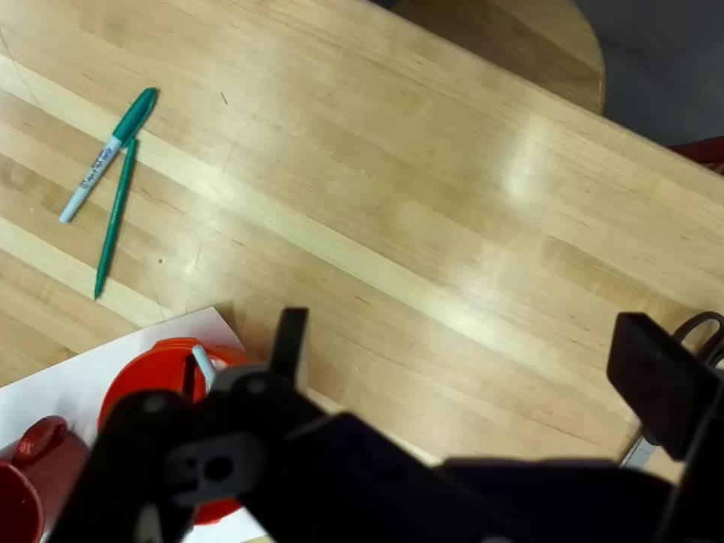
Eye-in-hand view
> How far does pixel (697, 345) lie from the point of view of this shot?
About 17.3 in.
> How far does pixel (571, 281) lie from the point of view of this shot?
About 17.6 in.
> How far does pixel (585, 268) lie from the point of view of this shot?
About 17.5 in.
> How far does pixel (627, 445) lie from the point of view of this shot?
About 17.8 in.
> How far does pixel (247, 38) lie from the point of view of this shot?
About 18.0 in.
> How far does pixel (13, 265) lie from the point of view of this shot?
About 19.7 in.
